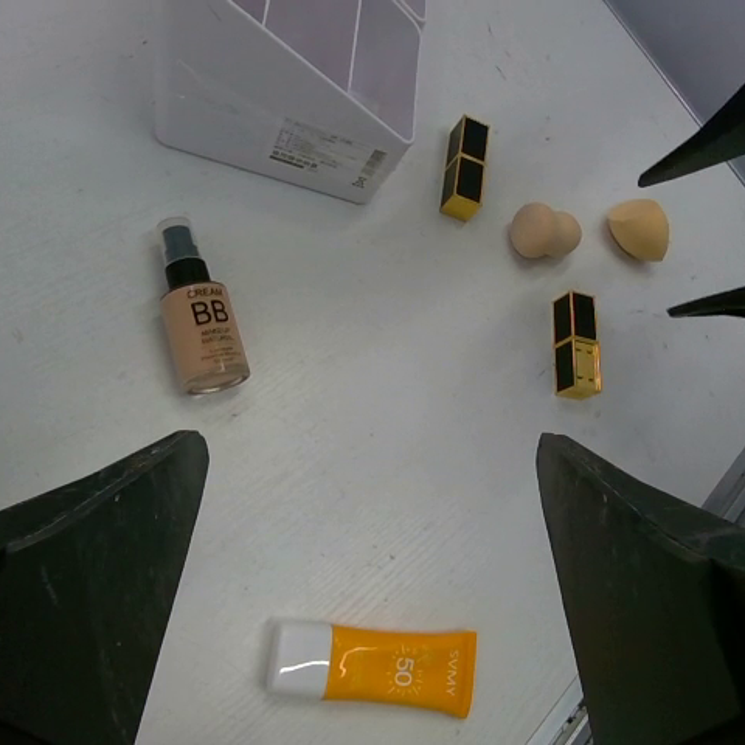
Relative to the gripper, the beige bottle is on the left.
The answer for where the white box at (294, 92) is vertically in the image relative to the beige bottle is up.
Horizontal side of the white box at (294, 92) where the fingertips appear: right
